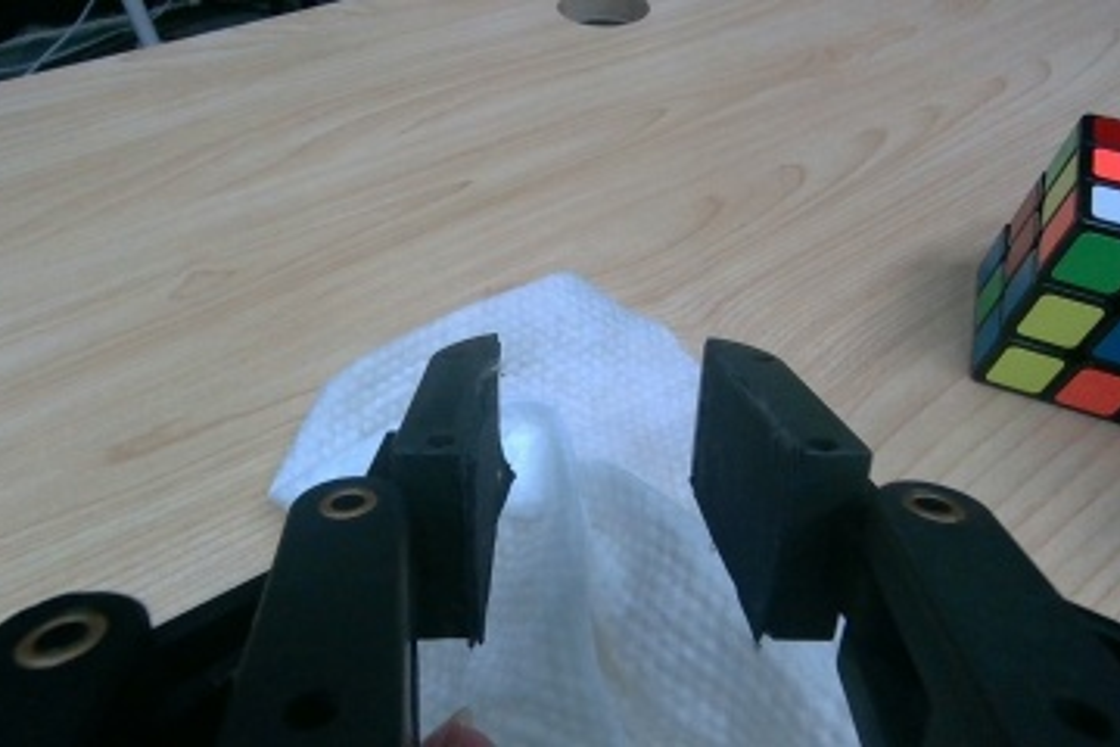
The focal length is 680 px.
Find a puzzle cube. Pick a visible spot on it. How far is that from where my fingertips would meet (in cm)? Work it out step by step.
Where the fingertips would meet: at (595, 418), depth ≈ 11.4 cm
Puzzle cube: at (1084, 303), depth ≈ 16.8 cm
Forward = object depth − fingertip depth = 16.8 − 11.4 = 5.4 cm
Right of the fingertips ≈ 12.7 cm
Down from the fingertips ≈ -2.5 cm
Straight-line distance = √(forward² + right² + down²) = √(5.4² + 12.7² + (-2.5)²) = 14.0 cm
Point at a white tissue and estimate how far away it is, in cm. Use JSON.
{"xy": [617, 661], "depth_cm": 14.1}
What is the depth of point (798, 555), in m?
0.076
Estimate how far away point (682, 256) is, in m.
0.233
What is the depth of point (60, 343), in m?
0.209
